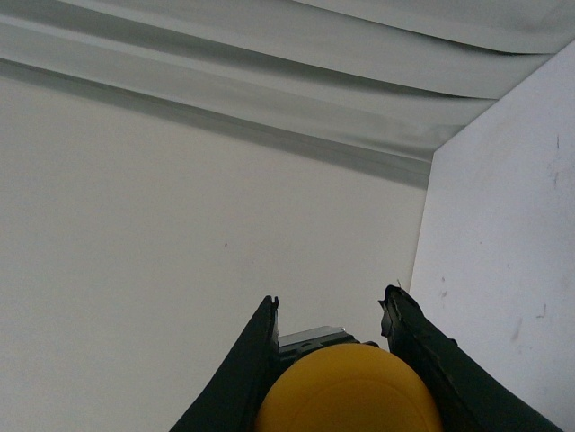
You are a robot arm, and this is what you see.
### camera to the spot at pixel x=470, y=262 distance pls
Roughly is fine. Spell it out.
five hundred seventy-six millimetres

### how far away is the spot at pixel x=409, y=220 from the camera in this shot
Roughly is fine. Spell it out.
eight hundred eighteen millimetres

### Which is at a greater distance from the camera, the spot at pixel x=517, y=211 or the spot at pixel x=457, y=131?
the spot at pixel x=457, y=131

### In this picture, how far from the camera is the spot at pixel x=349, y=24? Roughly is fine. Spell it out.
four hundred sixty-one millimetres

